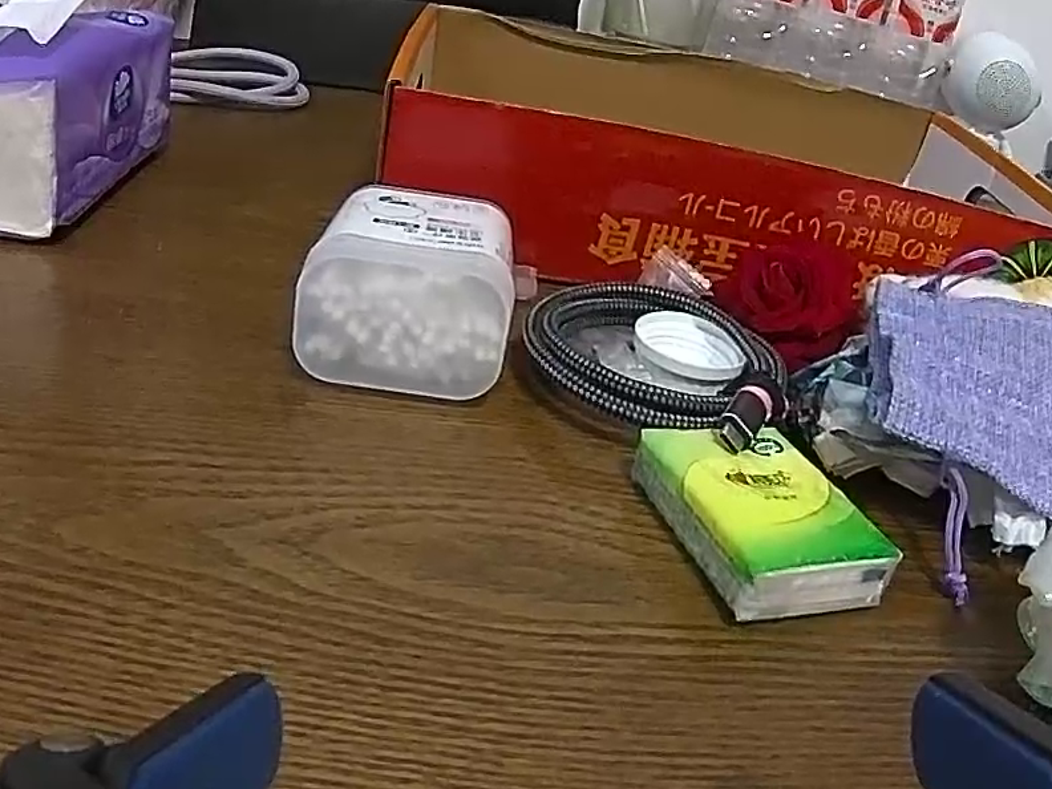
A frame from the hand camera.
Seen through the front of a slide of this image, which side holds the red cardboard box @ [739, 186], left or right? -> right
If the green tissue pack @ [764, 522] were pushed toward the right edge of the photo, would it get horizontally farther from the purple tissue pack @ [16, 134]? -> yes
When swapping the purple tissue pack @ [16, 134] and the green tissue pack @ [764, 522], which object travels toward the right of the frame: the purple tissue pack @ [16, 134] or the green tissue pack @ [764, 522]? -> the purple tissue pack
